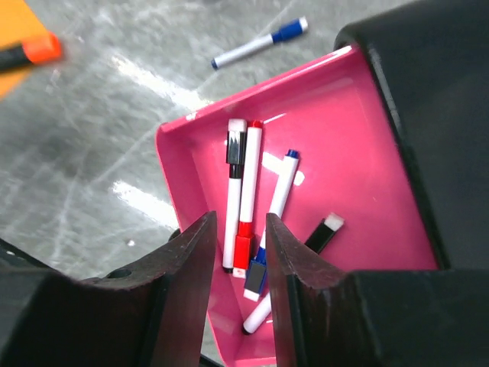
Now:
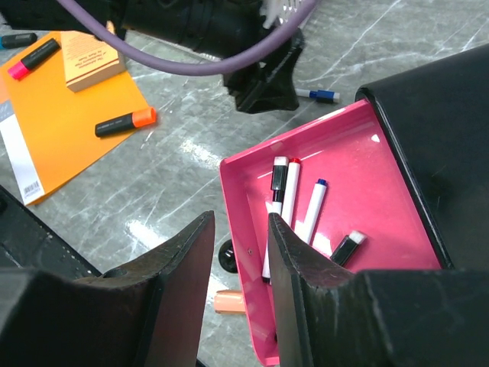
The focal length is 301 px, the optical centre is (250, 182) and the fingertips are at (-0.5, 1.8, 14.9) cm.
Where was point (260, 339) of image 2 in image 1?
[224, 332]
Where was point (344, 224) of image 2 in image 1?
[319, 205]
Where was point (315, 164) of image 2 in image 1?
[281, 129]
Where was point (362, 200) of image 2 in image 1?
[341, 176]
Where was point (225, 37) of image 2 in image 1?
out of view
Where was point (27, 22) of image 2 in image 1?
out of view
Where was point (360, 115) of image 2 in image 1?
[340, 65]
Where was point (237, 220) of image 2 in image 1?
[185, 199]
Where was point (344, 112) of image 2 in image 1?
[322, 64]
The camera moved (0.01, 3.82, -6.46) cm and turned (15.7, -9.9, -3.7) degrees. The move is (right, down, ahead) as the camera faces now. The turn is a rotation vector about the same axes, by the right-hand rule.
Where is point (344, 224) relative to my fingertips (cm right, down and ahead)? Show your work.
Match in image 1: (319, 205)
Lens distortion: small
Corrected for the turn = (319, 205) rotated by (-15.7, 9.9, 3.7) degrees = (379, 303)
Shift in y = 303 − 224 = 79 px
Pixels from centre = 303 − 182 = 121 px
Depth = (focal length × move down − pixels from centre × move ahead) ÷ shift = (301 × 3.82 − 121 × (-6.46)) ÷ 79 = (1149.82 − (-781.66)) ÷ 79 = 1931.48 ÷ 79 = 24.4 cm
Right of the camera = (x − centre x) × depth ÷ focal length = (344 − 250) × 24.4 ÷ 301 = 7.6 cm
Down from the camera = (y − centre y) × depth ÷ focal length = (224 − 182) × 24.4 ÷ 301 = 3.4 cm
From the fingertips = (right, down, depth) − fingertips = (7.6, 3.4, 24.4) − (-0.5, 1.8, 14.9) = (8.1, 1.6, 9.5) cm
Between the fingers? no
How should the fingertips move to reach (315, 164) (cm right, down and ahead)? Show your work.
Match in image 1: (281, 129)
Lens distortion: small
Corrected for the turn = (281, 129) rotated by (-15.7, 9.9, 3.7) degrees = (336, 216)
Shift in y = 216 − 164 = 52 px
Pixels from centre = 216 − 182 = 34 px
Depth = (focal length × move down − pixels from centre × move ahead) ÷ shift = (301 × 3.82 − 34 × (-6.46)) ÷ 52 = (1149.82 − (-219.64)) ÷ 52 = 1369.46 ÷ 52 = 26.3 cm
Right of the camera = (x − centre x) × depth ÷ focal length = (315 − 250) × 26.3 ÷ 301 = 5.7 cm
Down from the camera = (y − centre y) × depth ÷ focal length = (164 − 182) × 26.3 ÷ 301 = -1.6 cm
From the fingertips = (right, down, depth) − fingertips = (5.7, -1.6, 26.3) − (-0.5, 1.8, 14.9) = (6.2, -3.4, 11.4) cm
Between the fingers? no
